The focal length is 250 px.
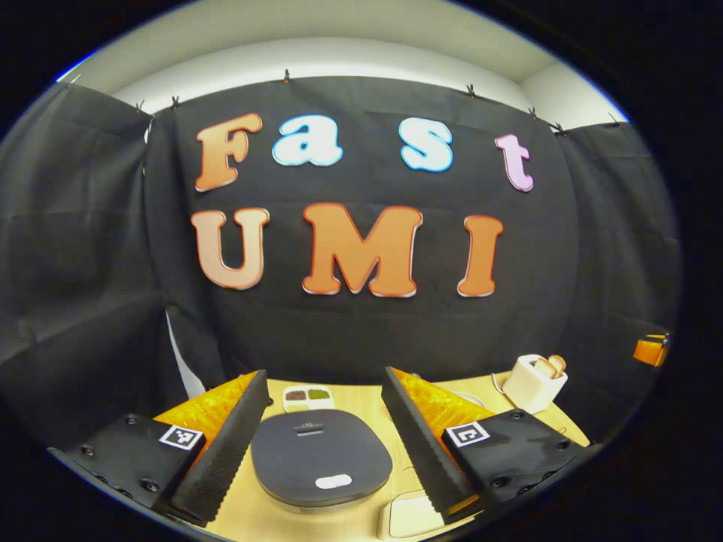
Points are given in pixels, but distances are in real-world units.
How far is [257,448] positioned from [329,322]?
0.534m

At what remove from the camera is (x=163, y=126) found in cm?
61.6

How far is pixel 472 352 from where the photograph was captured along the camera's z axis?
809mm

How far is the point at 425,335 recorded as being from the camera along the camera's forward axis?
0.788 meters

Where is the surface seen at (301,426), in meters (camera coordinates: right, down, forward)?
(-0.095, 0.320, 0.341)

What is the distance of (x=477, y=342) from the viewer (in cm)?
80.2

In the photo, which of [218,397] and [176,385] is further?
[176,385]

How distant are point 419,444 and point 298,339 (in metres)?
0.779

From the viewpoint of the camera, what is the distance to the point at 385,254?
0.737 metres

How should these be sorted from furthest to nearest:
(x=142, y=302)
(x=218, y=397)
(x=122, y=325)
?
(x=142, y=302) > (x=122, y=325) > (x=218, y=397)

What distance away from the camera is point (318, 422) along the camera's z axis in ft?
1.171

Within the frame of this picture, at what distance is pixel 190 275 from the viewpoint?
0.807 meters

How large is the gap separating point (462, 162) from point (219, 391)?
887mm

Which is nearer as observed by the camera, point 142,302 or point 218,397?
point 218,397

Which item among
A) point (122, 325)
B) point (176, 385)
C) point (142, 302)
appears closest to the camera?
point (122, 325)

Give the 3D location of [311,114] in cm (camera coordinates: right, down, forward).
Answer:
(-14.6, -62.3, 65.8)

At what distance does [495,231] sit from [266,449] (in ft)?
2.978

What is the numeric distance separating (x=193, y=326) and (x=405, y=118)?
1.270 metres

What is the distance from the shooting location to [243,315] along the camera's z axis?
78.5cm

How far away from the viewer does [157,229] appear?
2.337 ft

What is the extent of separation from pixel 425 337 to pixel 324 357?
36.6 cm

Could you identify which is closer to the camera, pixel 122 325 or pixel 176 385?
pixel 122 325

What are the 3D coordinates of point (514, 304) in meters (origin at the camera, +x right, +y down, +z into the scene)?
(0.593, 0.138, 0.785)
